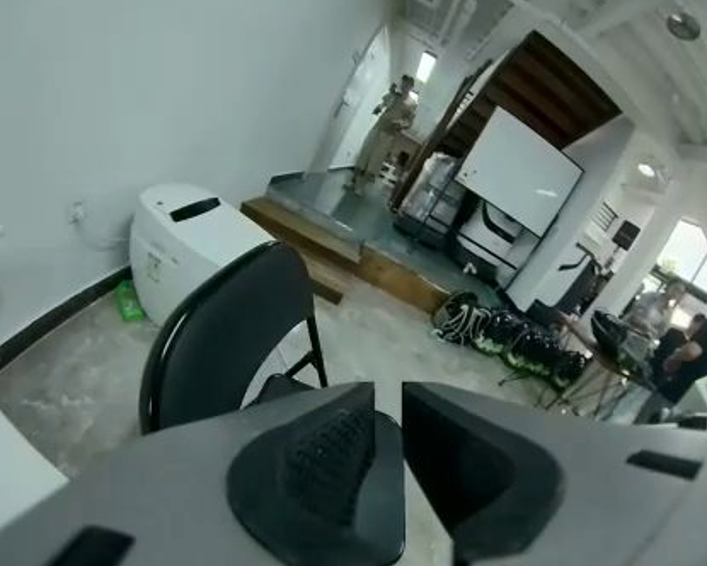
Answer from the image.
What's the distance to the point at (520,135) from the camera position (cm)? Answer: 199.0 cm
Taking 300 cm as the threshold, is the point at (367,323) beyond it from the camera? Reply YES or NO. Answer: NO
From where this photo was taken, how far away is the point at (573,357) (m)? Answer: 2.065 m
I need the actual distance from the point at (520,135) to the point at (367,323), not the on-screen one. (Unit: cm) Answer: 234.6 cm
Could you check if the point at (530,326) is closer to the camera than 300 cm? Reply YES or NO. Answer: YES
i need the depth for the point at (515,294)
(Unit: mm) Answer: 2517 mm
